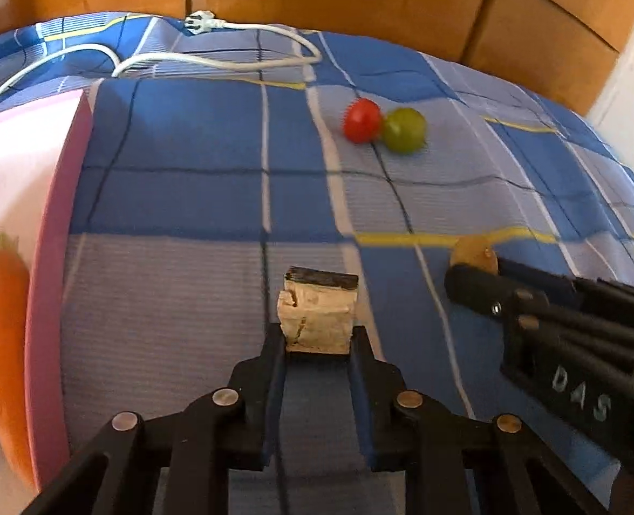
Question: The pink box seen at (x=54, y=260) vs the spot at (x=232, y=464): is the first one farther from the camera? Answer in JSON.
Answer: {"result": true}

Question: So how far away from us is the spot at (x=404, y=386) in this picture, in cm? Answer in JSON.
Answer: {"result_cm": 8.4}

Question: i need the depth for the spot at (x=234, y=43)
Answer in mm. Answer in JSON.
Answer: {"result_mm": 259}

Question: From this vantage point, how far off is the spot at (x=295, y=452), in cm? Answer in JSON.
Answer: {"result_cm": 10.2}

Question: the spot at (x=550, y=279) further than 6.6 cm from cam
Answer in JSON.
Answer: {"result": true}

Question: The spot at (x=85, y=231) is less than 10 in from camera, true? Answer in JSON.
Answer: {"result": true}

